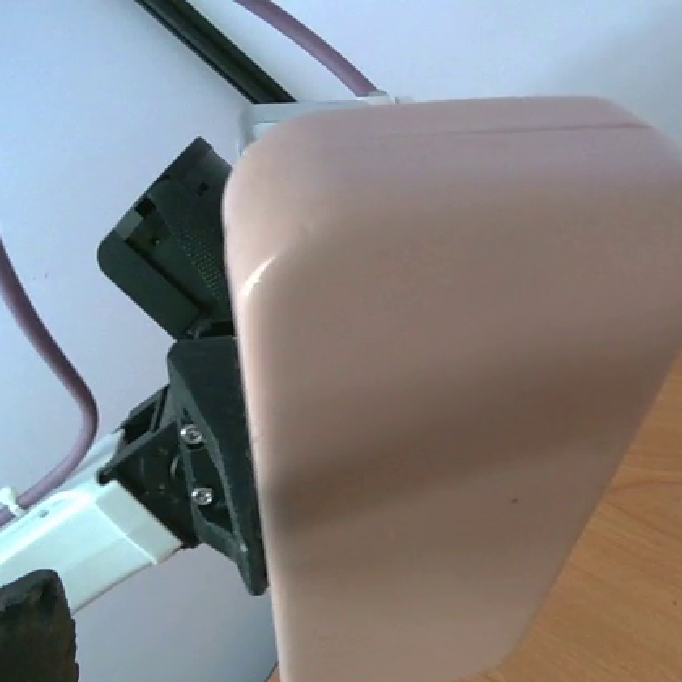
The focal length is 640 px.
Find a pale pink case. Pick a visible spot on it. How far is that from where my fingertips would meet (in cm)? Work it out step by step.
Where the fingertips would meet: at (383, 601), depth ≈ 9.6 cm
Pale pink case: at (473, 279), depth ≈ 7.9 cm
Ahead = object depth − fingertip depth = 7.9 − 9.6 = -1.7 cm
Right of the fingertips ≈ 1.1 cm
Down from the fingertips ≈ -4.6 cm
Distance = √(ahead² + right² + down²) = √((-1.7)² + 1.1² + (-4.6)²) = 5.0 cm
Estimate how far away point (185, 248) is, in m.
0.251
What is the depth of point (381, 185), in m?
0.072
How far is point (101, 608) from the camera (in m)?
0.735
